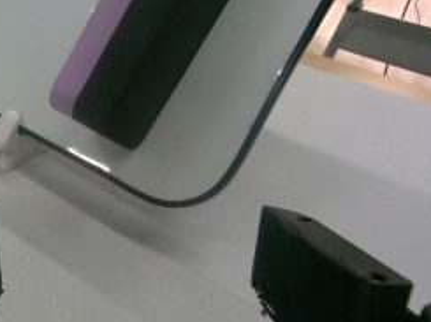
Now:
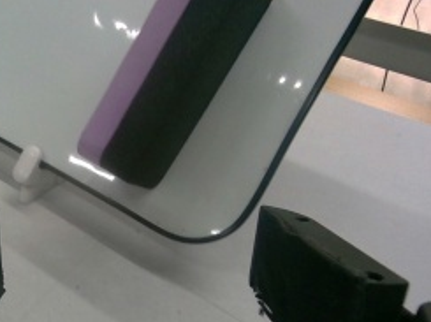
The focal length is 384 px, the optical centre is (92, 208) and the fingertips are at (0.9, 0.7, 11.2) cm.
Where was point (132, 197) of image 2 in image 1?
[112, 161]
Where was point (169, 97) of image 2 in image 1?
[145, 48]
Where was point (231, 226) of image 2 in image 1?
[214, 187]
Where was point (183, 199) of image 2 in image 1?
[165, 163]
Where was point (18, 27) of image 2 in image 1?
out of view
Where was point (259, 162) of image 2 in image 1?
[242, 121]
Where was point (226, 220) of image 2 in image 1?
[208, 182]
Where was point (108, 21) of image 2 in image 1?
out of view
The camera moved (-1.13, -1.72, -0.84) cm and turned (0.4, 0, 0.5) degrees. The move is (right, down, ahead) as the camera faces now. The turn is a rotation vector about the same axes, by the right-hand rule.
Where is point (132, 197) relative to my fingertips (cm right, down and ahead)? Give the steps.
Match in image 1: (112, 161)
Lens distortion: small
Without the rotation = (112, 161) rotated by (-0.4, 0, -0.5) degrees = (112, 164)
Parallax in y = 164 - 197 = -33 px
Pixels from centre = 164 - 208 = -44 px
Depth = (focal length · move down - pixels from centre · move ahead) / parallax = (384 · (-1.72) - (-44) · (-0.84)) / (-33) = (-660.48 - 36.96) / (-33) = -697.44 / (-33) = 21.1 cm
Right of the camera = (x - centre x) · depth / focal length = (132 - 92) · 21.1 / 384 = 2.2 cm
Down from the camera = (y - centre y) · depth / focal length = (197 - 208) · 21.1 / 384 = -0.6 cm
Offset = (right, down, depth) - fingertips = (2.2, -0.6, 21.1) - (0.9, 0.7, 11.2) = (1.3, -1.3, 9.9) cm
Between the fingers? no
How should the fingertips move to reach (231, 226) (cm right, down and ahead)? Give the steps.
Match in image 1: (214, 187)
Lens distortion: small
Without the rotation = (214, 187) rotated by (-0.4, 0, -0.5) degrees = (214, 189)
Parallax in y = 189 - 226 = -37 px
Pixels from centre = 189 - 208 = -19 px
Depth = (focal length · move down - pixels from centre · move ahead) / parallax = (384 · (-1.72) - (-19) · (-0.84)) / (-37) = (-660.48 - 15.96) / (-37) = -676.44 / (-37) = 18.3 cm
Right of the camera = (x - centre x) · depth / focal length = (231 - 92) · 18.3 / 384 = 6.6 cm
Down from the camera = (y - centre y) · depth / focal length = (226 - 208) · 18.3 / 384 = 0.9 cm
Offset = (right, down, depth) - fingertips = (6.6, 0.9, 18.3) - (0.9, 0.7, 11.2) = (5.7, 0.2, 7.1) cm
Between the fingers? no
